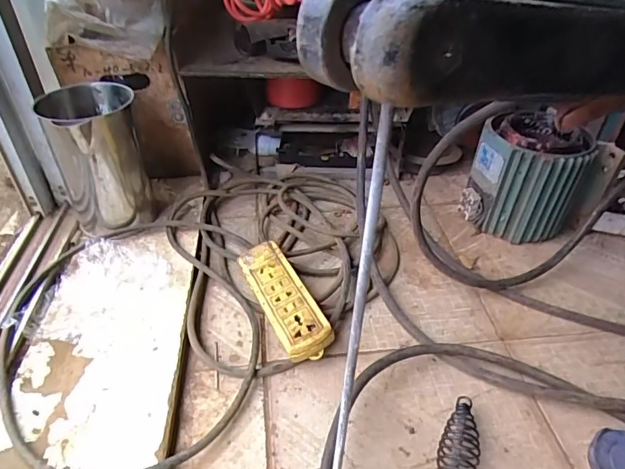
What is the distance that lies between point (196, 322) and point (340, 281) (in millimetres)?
204

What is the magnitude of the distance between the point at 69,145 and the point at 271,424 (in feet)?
1.458

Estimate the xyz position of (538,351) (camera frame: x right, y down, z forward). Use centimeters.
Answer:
(28.8, 14.9, 57.3)

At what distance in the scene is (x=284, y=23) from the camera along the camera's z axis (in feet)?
2.703

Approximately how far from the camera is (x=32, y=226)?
720mm

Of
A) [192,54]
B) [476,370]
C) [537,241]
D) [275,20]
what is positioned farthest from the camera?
[192,54]

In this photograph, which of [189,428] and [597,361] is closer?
[189,428]

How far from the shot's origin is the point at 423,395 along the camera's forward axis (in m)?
0.518

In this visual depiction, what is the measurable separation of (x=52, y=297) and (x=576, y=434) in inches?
26.02

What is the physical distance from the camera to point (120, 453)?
0.450m

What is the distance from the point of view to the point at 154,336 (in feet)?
1.854

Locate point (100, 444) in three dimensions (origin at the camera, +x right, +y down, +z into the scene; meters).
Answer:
(-0.216, 0.214, 0.458)

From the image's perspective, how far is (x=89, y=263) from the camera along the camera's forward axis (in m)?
0.659

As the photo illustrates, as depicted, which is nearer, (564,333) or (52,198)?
(564,333)

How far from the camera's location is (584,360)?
1.854 feet

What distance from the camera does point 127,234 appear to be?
718mm

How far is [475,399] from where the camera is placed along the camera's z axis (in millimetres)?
516

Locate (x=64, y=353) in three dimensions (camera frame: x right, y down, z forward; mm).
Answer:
(-301, 145, 547)

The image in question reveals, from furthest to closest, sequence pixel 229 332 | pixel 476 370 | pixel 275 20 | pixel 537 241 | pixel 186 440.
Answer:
1. pixel 275 20
2. pixel 537 241
3. pixel 229 332
4. pixel 476 370
5. pixel 186 440

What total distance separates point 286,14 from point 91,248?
0.532m

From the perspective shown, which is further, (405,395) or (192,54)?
(192,54)

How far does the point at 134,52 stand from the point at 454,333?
637 mm

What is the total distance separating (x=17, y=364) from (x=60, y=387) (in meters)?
0.070
